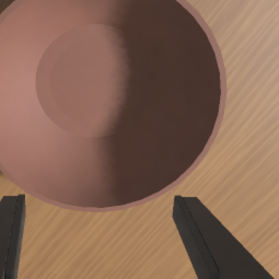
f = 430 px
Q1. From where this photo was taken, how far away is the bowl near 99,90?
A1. Depth: 25.8 cm.

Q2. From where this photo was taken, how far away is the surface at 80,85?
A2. Depth: 25.5 cm.

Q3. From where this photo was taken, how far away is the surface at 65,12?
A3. Depth: 22.8 cm.

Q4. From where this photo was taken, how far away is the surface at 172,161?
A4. Depth: 25.4 cm.

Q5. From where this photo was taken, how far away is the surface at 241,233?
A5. Depth: 31.8 cm.

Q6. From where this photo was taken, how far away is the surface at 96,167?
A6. Depth: 26.4 cm.

